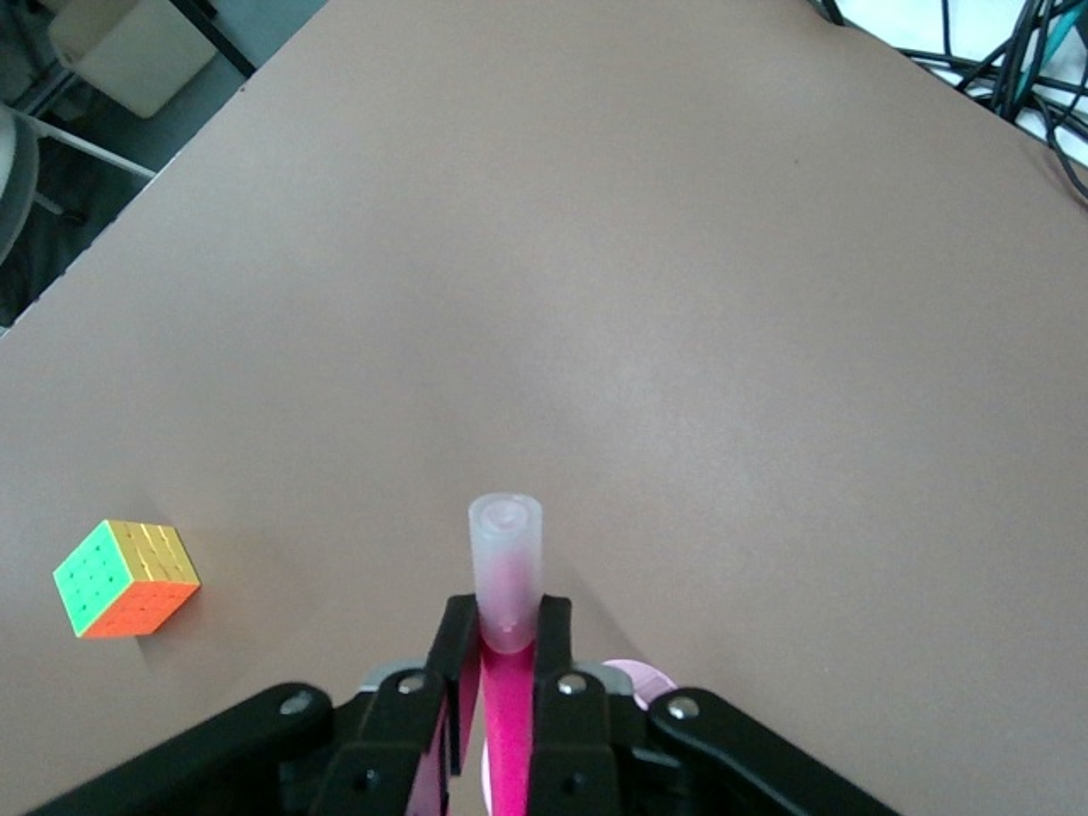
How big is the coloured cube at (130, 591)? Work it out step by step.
True size ≈ 9.2 cm
Endpoints: (100, 524), (149, 633)
Size in pixels = √((149 − 100)² + (633 − 524)²) = 120 px
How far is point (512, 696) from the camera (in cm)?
16.2
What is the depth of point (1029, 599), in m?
0.323
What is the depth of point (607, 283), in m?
0.448
